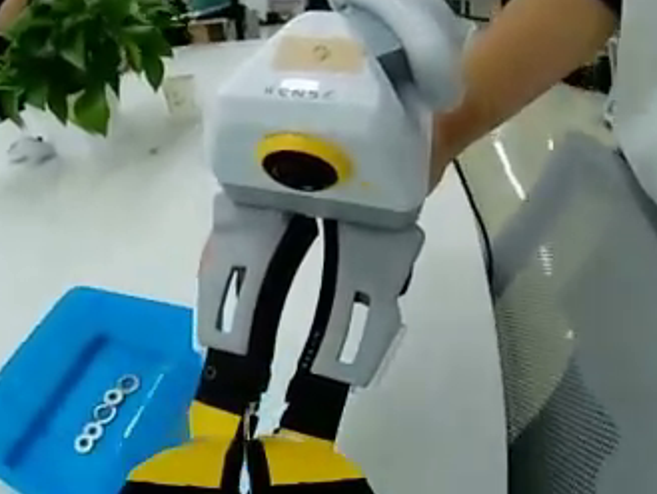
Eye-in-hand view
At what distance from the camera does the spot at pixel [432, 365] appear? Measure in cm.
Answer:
~31.6 cm
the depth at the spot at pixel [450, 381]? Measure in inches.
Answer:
~11.9 in
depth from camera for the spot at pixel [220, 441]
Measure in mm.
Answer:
~110 mm
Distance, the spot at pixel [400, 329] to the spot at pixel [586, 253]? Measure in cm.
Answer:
~25.5 cm
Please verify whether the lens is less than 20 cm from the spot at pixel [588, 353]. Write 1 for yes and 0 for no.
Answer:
0
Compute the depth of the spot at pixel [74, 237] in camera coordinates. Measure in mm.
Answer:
~449 mm
